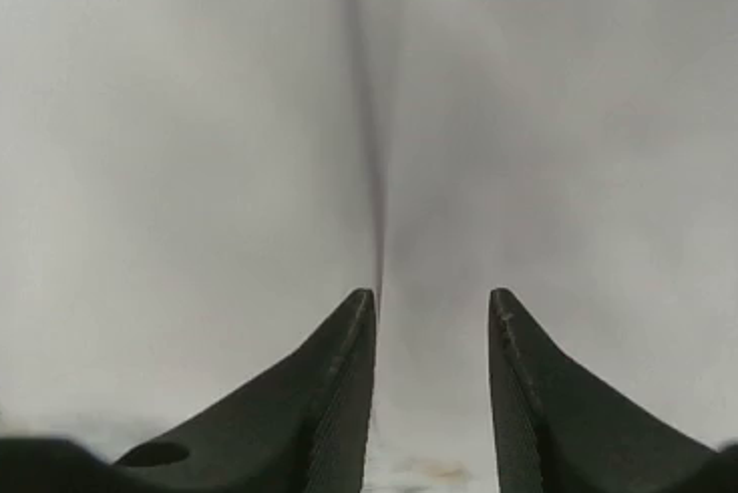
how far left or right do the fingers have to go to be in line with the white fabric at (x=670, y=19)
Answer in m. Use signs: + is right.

+0.04

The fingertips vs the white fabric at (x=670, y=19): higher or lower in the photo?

lower

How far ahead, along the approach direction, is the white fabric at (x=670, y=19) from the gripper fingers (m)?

0.03

